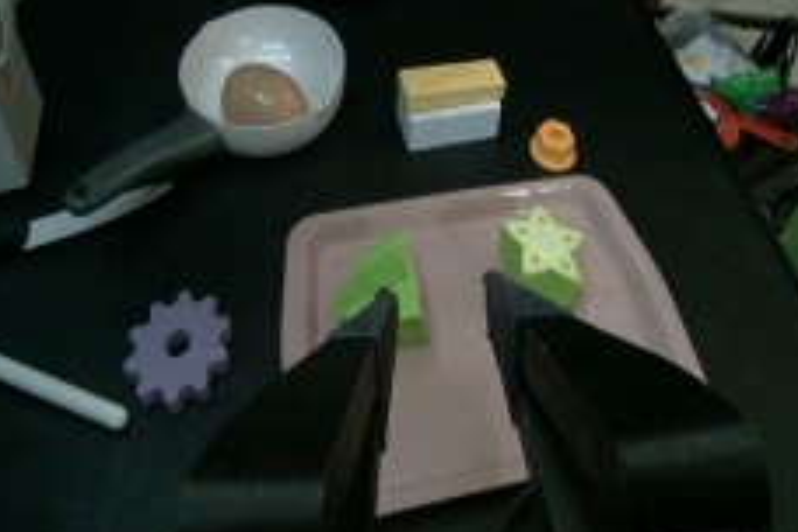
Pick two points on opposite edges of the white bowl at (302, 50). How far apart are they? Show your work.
Actual size ≈ 11.9 cm
Edge pixels: (180, 82), (344, 82)
Size in the image = 344 - 180 = 164 px
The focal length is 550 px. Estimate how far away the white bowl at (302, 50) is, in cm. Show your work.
Depth = focal length · actual size / size in the image = 550 · 11.9 / 164 = 39.9 cm
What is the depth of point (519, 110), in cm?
43.9
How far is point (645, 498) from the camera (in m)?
0.071
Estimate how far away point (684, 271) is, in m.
0.359
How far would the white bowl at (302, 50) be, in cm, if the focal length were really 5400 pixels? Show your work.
Depth = focal length · actual size / size in the image = 5400 · 11.9 / 164 = 391.8 cm
